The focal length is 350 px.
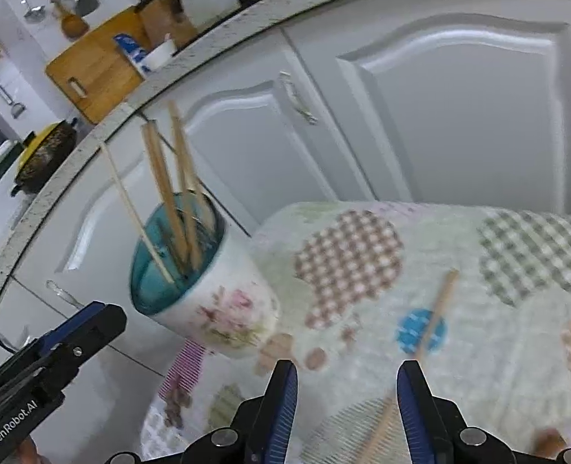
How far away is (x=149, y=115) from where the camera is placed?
0.752m

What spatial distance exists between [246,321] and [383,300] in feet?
0.415

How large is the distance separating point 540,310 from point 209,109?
652 millimetres

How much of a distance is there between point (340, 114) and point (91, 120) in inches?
30.36

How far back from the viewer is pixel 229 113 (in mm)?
651

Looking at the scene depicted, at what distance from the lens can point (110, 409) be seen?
662 millimetres

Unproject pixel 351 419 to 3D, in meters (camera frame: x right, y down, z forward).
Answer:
(0.048, 0.144, 0.235)

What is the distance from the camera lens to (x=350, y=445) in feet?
0.722

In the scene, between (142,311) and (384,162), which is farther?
(384,162)

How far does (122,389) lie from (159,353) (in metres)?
0.136

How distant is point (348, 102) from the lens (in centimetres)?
52.0

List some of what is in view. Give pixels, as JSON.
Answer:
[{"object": "single chopstick", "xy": [391, 408]}]

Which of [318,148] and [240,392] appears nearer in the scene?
[240,392]

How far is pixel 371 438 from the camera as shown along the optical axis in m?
0.215

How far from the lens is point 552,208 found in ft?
1.515

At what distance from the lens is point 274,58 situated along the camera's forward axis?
1.660 feet

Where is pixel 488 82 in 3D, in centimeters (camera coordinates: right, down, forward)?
(25.7, -21.2, 37.4)
